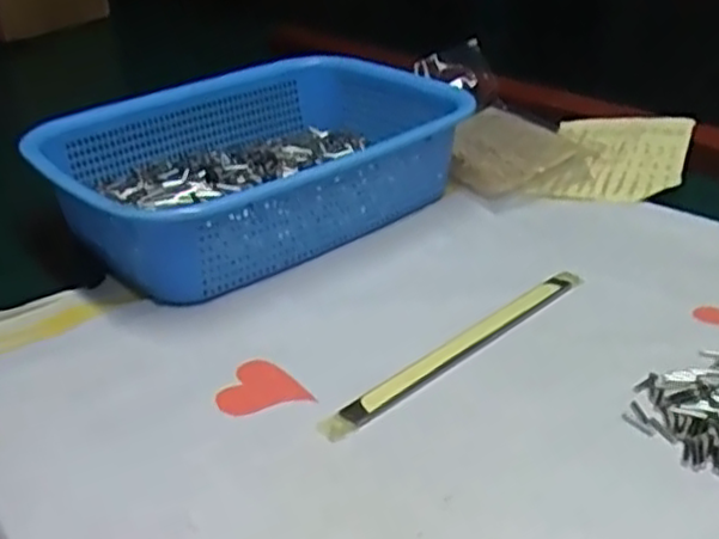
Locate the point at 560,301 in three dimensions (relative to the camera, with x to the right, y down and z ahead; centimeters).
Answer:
(11.7, 1.9, 47.5)

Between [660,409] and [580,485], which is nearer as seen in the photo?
[580,485]

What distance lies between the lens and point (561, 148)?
2.036 feet

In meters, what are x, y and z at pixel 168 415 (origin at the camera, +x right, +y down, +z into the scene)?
(-0.096, 0.073, 0.406)

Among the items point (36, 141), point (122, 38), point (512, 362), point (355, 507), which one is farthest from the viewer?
point (122, 38)

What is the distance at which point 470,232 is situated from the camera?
0.55 metres

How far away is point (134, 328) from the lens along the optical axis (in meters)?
0.48

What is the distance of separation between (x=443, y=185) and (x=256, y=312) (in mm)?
186

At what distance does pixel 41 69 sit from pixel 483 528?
1.21 metres

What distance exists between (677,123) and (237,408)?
409mm

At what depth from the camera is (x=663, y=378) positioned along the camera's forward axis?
0.41 meters

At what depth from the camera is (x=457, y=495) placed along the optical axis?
0.35 metres

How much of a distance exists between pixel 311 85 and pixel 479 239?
0.749ft

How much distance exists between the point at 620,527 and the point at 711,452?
0.206ft

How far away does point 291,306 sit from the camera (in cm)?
48.4

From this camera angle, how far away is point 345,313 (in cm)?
47.3

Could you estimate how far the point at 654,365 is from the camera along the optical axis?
1.367 feet

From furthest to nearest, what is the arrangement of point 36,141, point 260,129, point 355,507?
1. point 260,129
2. point 36,141
3. point 355,507

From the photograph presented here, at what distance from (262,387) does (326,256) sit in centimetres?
14.0

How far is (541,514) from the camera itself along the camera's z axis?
339 millimetres

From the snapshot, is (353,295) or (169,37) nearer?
(353,295)

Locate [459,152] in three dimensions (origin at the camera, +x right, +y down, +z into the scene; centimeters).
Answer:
(7.8, -9.1, 63.0)
